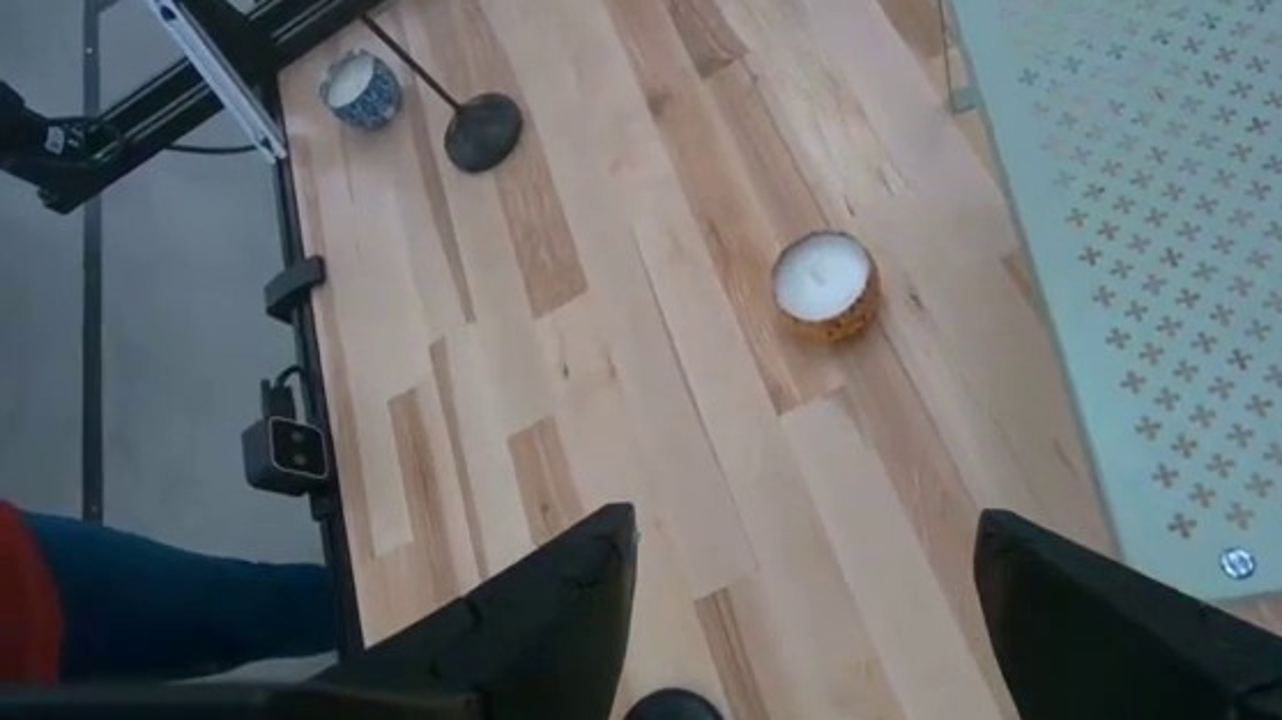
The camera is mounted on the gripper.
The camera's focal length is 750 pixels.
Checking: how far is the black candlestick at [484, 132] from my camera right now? Around 586 mm.
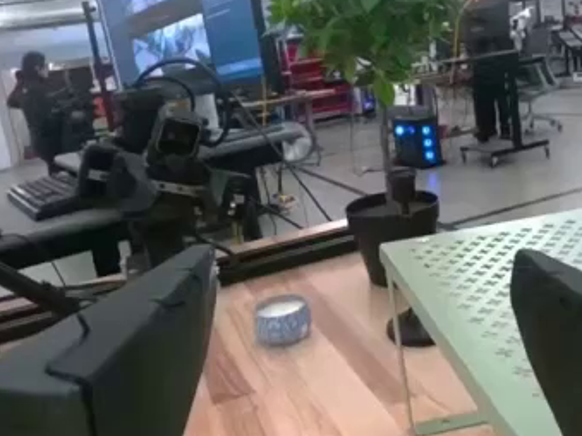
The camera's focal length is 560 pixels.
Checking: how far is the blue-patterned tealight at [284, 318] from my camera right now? Around 588 mm.
